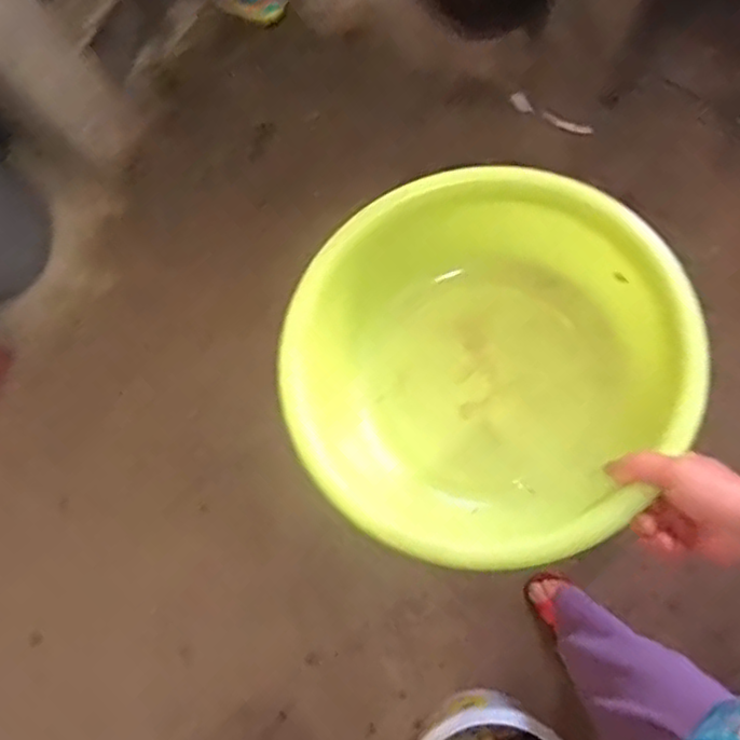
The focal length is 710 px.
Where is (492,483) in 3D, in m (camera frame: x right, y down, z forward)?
(0.113, 0.105, 0.651)

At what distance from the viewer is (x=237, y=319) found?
4.701 feet

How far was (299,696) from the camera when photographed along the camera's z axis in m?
1.24

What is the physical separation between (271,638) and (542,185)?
0.96 meters

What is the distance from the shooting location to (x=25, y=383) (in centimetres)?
134.3

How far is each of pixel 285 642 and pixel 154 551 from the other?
29.2 centimetres

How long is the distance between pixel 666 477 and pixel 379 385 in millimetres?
281

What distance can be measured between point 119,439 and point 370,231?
2.766ft

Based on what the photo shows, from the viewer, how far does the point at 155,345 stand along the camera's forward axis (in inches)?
54.29

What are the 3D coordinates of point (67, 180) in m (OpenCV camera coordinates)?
(-0.604, -0.378, 1.413)

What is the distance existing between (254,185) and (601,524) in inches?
45.48

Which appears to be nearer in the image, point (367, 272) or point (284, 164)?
point (367, 272)

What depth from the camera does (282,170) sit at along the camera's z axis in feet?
4.93

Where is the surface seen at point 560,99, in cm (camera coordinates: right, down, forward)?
(37.2, -52.8, 138.2)

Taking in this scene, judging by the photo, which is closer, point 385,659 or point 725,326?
point 385,659

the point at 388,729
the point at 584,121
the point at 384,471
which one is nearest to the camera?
the point at 384,471

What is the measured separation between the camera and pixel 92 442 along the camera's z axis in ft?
4.37

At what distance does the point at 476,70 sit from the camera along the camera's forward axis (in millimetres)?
1439

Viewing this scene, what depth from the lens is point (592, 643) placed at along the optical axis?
84.1 cm

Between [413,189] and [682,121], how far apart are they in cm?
91.9

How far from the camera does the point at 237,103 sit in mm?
1462

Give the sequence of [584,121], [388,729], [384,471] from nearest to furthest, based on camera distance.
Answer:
[384,471] < [388,729] < [584,121]

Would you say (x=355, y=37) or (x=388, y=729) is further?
(x=355, y=37)
